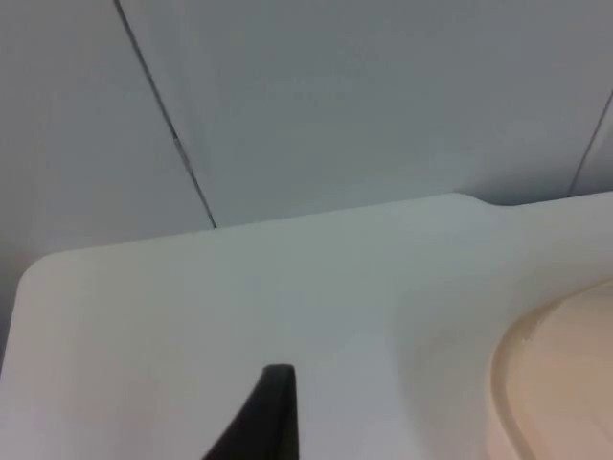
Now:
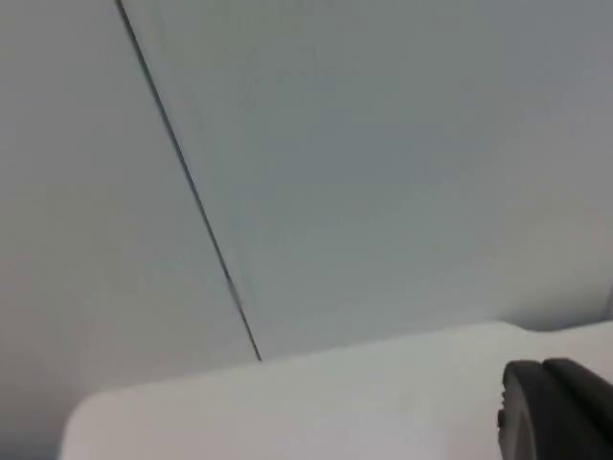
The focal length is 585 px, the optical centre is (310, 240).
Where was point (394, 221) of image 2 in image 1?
[355, 83]
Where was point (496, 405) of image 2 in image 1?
moved
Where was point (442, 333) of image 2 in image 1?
[402, 205]
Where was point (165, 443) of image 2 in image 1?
[116, 304]
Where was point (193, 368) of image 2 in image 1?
[146, 232]
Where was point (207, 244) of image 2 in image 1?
[149, 100]
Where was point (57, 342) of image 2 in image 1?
out of view
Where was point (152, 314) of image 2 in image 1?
[96, 175]
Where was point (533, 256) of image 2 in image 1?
[501, 127]
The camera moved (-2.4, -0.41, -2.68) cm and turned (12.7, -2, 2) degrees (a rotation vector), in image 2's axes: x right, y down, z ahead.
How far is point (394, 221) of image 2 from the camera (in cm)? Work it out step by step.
Match in image 1: (355, 83)
Lens distortion: small
With the camera's turn undone = (355, 83) rotated by (-12.7, 2, -2) degrees = (371, 214)
Parallax in x = 371 - 394 = -23 px
Pixels from centre = 371 - 310 = 61 px
Depth = (focal length * move right - pixels from centre * move ahead) / parallax = (585 * (-2.4) - 61 * (-2.68)) / (-23) = (-1404 - (-163.48)) / (-23) = -1240.52 / (-23) = 53.9 cm
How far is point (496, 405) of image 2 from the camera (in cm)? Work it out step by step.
Match in image 1: it moved, so can't triangulate
Depth by eye: about 12.1 cm
